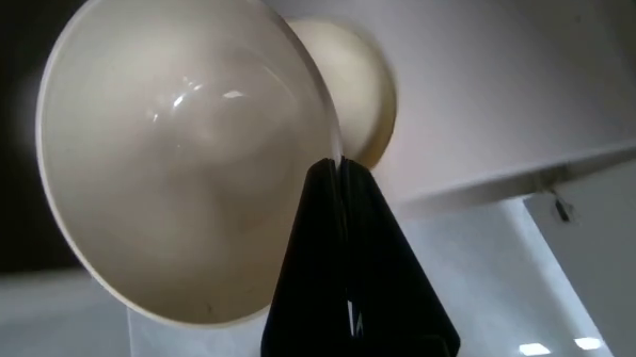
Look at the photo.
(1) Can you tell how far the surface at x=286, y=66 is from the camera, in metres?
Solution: 0.157 m
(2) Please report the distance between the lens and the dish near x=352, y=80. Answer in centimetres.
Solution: 24.9 cm
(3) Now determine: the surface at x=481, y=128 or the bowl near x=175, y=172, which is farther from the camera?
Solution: The surface at x=481, y=128
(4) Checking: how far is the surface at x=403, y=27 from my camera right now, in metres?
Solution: 0.242 m
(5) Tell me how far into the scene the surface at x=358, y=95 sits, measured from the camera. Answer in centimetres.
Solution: 24.7 cm
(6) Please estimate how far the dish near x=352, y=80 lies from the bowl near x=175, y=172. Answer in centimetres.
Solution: 13.6 cm
